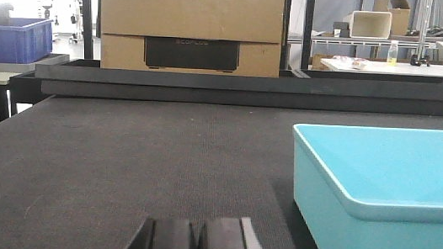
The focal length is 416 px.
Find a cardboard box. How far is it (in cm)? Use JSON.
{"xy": [192, 27], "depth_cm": 107.4}
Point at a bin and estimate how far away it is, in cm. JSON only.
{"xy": [389, 204], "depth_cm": 32.0}
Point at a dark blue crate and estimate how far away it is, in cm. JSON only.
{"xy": [4, 38], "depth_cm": 177.6}
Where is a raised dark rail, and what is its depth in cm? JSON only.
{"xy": [267, 83], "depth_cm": 105.7}
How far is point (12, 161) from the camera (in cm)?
64.9
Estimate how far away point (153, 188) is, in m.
0.560
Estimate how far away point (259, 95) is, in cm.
107.1
